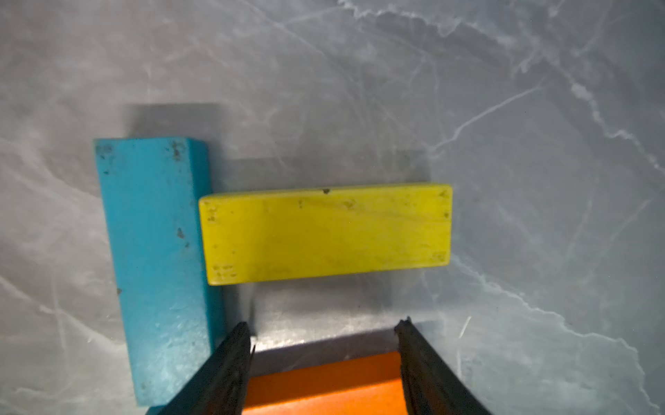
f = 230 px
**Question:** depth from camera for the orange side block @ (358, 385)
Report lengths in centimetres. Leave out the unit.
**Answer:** 9.7

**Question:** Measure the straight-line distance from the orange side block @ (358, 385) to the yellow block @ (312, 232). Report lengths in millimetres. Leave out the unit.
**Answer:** 66

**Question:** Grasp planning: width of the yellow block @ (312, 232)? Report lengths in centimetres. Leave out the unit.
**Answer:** 3.0

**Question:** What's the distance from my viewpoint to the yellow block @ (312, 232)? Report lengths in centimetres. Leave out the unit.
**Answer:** 8.3

